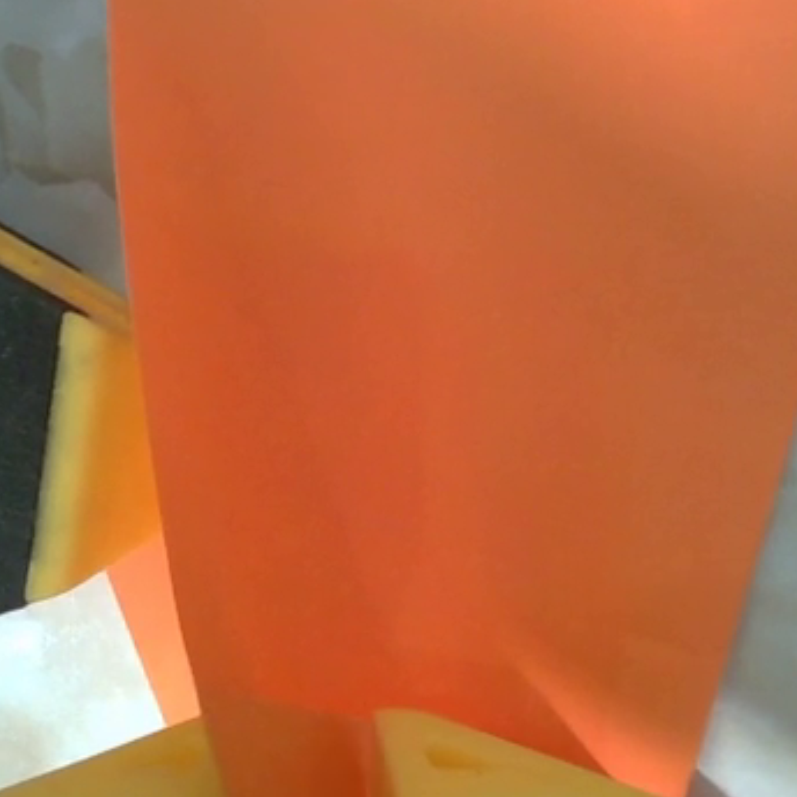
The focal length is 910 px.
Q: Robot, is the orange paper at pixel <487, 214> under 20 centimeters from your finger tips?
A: Yes.
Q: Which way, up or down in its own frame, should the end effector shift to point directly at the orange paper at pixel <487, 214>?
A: Up.
